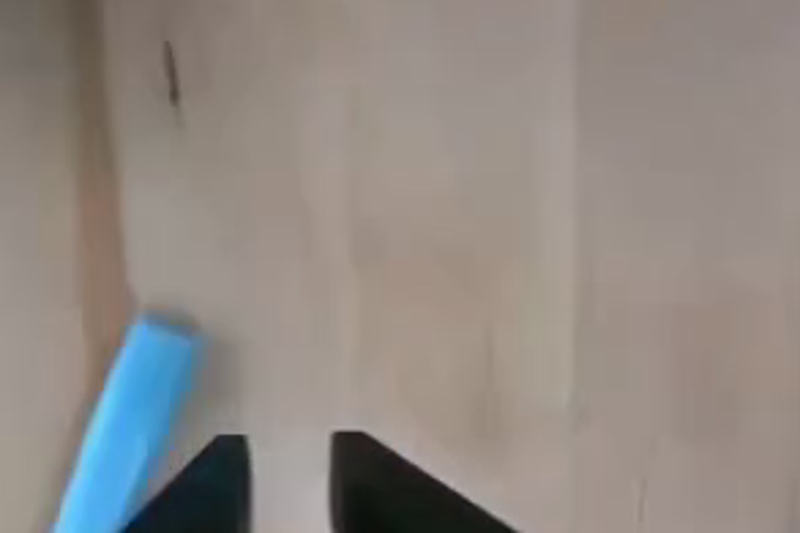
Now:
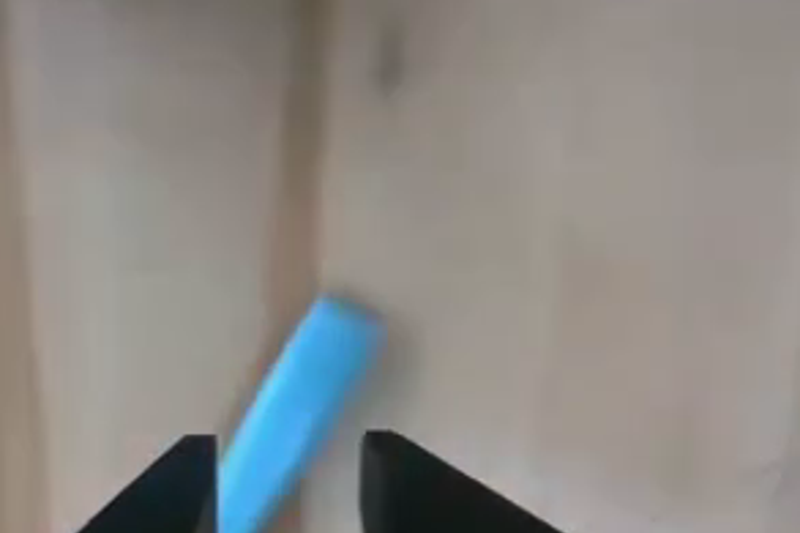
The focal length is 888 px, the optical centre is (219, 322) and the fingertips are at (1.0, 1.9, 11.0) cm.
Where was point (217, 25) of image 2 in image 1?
out of view
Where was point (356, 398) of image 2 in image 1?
[187, 408]
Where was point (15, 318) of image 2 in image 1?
out of view
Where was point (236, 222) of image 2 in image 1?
[43, 255]
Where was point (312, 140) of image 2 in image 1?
[107, 168]
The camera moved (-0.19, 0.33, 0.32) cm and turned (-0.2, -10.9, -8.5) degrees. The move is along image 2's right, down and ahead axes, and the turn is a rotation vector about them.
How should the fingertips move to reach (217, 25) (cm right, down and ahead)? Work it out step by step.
Same point in image 1: out of view, so can't triangulate
Estimated depth ≈ 16.3 cm
Right of the camera = (x − centre x) × depth / focal length = (217 − 219) × 16.3 / 888 = 0.0 cm
Down from the camera = (y − centre y) × depth / focal length = (25 − 322) × 16.3 / 888 = -5.5 cm
From the fingertips = (right, down, depth) − fingertips = (0.0, -5.5, 16.3) − (1.0, 1.9, 11.0) = (-1.0, -7.4, 5.3) cm
If I closed now, would that point be between the fingertips? no
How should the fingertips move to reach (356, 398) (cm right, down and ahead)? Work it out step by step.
Same point in image 1: (187, 408)
Lens distortion: small
Corrected for the turn = (187, 408) rotated by (0.2, 10.9, 8.5) degrees = (344, 413)
Shift in y = 413 − 398 = 15 px
Pixels from centre = 413 − 322 = 91 px
Depth = (focal length × move down − pixels from centre × move ahead) / shift = (888 × 0.33 − 91 × 0.32) / 15 = (293.04 − 29.12) / 15 = 263.92 / 15 = 17.6 cm
Right of the camera = (x − centre x) × depth / focal length = (356 − 219) × 17.6 / 888 = 2.7 cm
Down from the camera = (y − centre y) × depth / focal length = (398 − 322) × 17.6 / 888 = 1.5 cm
From the fingertips = (right, down, depth) − fingertips = (2.7, 1.5, 17.6) − (1.0, 1.9, 11.0) = (1.7, -0.4, 6.6) cm
If I closed now, would that point be between the fingertips? no
